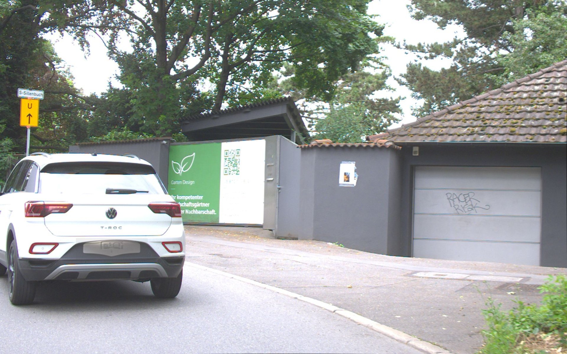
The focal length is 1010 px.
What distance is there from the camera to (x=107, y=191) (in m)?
9.61

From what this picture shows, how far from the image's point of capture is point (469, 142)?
1931cm

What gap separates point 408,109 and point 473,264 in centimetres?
2907

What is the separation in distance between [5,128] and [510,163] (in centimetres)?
1687

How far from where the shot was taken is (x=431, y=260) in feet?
56.1

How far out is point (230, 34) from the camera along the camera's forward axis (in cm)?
2890

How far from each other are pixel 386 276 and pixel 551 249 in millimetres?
6199

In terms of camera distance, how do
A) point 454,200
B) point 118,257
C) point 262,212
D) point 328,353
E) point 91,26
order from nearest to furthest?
point 328,353
point 118,257
point 454,200
point 262,212
point 91,26

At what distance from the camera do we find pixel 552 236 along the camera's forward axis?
1905 centimetres

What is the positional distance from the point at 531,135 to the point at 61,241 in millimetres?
12039

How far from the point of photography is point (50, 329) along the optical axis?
9.05 metres

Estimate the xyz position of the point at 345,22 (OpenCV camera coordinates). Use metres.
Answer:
(1.59, -3.72, 25.02)

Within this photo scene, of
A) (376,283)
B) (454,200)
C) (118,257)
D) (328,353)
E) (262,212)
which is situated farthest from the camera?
(262,212)

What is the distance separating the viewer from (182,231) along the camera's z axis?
9.82 meters

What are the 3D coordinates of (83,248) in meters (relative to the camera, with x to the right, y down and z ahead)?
(-1.84, 0.70, 9.41)

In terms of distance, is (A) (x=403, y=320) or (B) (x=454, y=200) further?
(B) (x=454, y=200)

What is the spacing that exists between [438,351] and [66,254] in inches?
139

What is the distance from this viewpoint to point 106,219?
375 inches

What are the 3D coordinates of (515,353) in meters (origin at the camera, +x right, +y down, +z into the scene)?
(1.59, 1.22, 6.90)

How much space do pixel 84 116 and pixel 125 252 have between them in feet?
72.8

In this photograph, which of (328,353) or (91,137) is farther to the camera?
(91,137)

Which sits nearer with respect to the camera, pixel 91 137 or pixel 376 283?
pixel 376 283

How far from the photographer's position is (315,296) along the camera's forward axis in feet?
36.8
